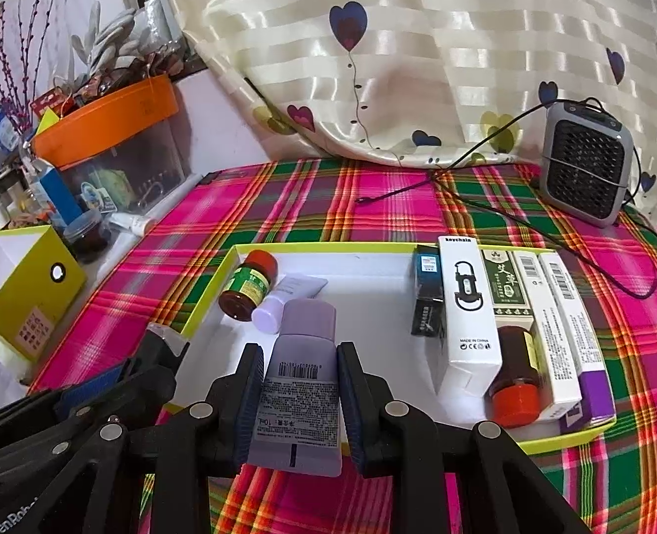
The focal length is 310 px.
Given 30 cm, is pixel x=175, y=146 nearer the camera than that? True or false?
false
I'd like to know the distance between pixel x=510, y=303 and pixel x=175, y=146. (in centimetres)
Somewhere around 57.1 cm.
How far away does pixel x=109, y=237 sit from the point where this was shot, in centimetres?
38.4 cm, roughly.
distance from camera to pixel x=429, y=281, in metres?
I'd estimate 0.186 m.
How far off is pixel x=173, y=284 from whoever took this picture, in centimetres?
It's roughly 28.3 cm from the lens.
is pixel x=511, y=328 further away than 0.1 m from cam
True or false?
true
